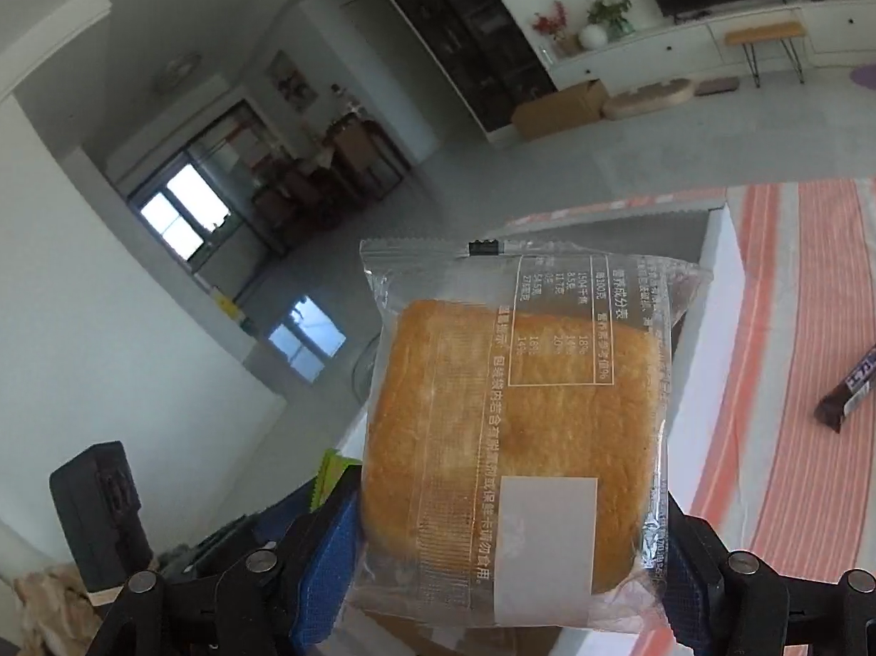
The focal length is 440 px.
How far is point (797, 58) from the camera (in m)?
1.540
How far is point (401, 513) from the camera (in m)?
0.095
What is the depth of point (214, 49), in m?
2.872
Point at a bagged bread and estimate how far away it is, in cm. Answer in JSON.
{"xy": [515, 496], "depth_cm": 9.2}
